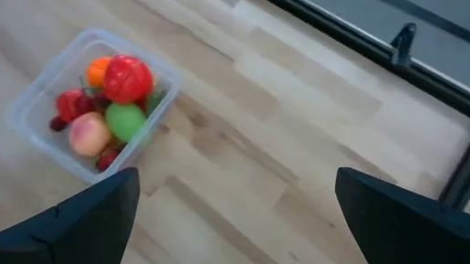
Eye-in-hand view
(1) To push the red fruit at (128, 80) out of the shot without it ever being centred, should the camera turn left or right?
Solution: right
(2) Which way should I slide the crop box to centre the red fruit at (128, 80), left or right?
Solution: left
